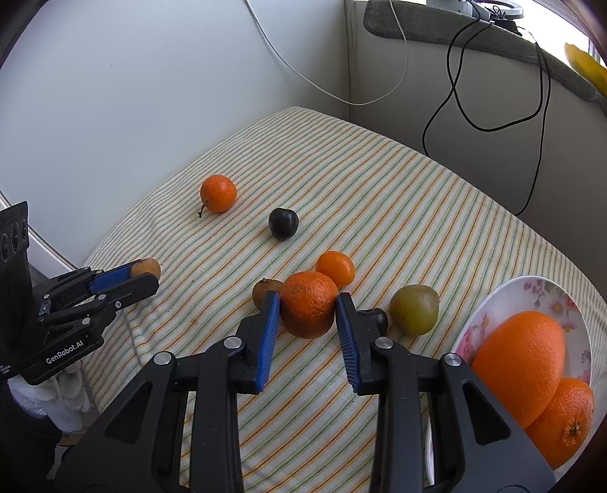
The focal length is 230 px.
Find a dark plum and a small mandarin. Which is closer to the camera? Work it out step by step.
Dark plum: at (283, 222), depth ≈ 18.3 cm
Small mandarin: at (336, 269), depth ≈ 15.4 cm
Compare the depths: 15.4 < 18.3
Closer to the camera: small mandarin
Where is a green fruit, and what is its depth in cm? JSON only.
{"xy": [414, 309], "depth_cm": 12.2}
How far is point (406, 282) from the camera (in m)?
0.157
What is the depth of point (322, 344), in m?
0.141
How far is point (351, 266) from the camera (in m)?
0.155
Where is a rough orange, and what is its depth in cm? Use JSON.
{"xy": [309, 309], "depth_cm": 11.4}
